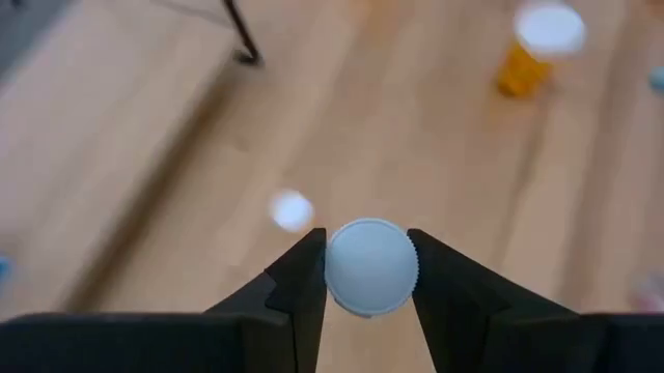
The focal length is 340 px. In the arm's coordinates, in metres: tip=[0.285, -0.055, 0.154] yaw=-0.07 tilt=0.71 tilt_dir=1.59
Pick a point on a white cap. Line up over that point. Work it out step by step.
White cap: pixel (371, 268)
Where the gripper would land: (365, 248)
Error right in the image ~ 0.001 m
Error up in the image ~ -0.009 m
Image right, in the arm's axes = (cos(yaw), sin(yaw)) = (cos(-0.07), sin(-0.07)) = (0.998, -0.070)
Image up, in the arm's axes = (-sin(yaw), cos(yaw)) = (0.070, 0.998)
Move = error right * image right + error up * image up = 0.001 * (0.998, -0.070) + (-0.009) * (0.070, 0.998) = (0.000, -0.009) m
New position = tip + move = (0.285, -0.055) + (0.000, -0.009) = (0.285, -0.064) m
Distance to move = sqrt(0.000**2 + (-0.009)**2) = 0.009 m
Already lined up (within 0.02 m)? 0.009 < 0.02, so yes
